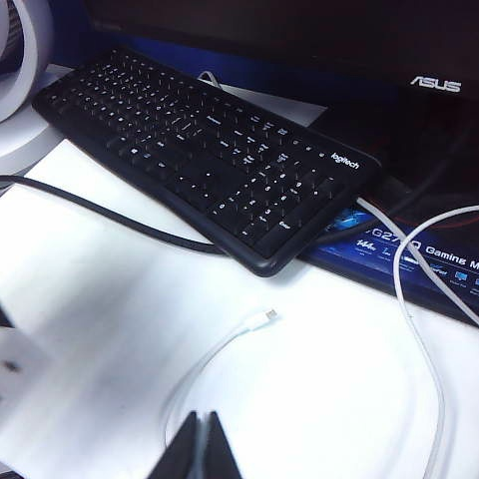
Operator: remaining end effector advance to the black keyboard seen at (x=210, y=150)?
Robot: Something like 36.7 centimetres.
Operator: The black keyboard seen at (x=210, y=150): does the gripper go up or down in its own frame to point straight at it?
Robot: It's down in the gripper's frame.
